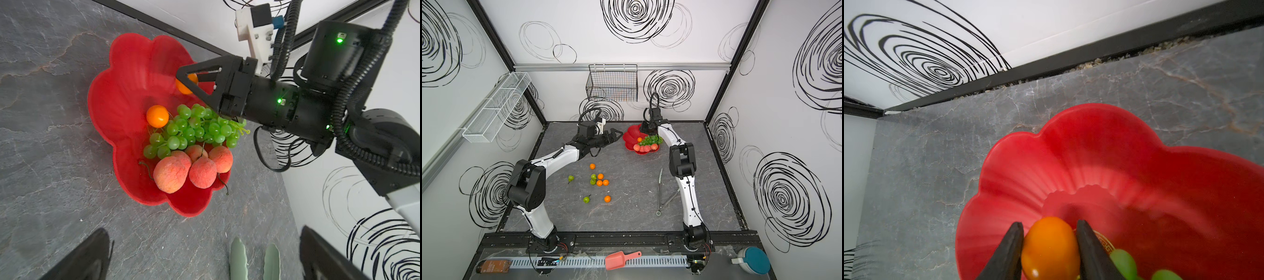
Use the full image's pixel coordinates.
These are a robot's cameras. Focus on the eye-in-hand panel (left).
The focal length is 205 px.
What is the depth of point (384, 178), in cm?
19.5
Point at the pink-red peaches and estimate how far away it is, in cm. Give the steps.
Position in the image: (172, 173)
Edges: (162, 159), (178, 189)
Size in the image = sqrt((178 - 162)**2 + (189 - 159)**2) = 34 px
Real size ~ 4.0 cm
Depth = focal length * real size / size in the image = 205 * 4.0 / 34 = 24.1 cm
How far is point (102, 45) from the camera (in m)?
0.295
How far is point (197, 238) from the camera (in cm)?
32.7
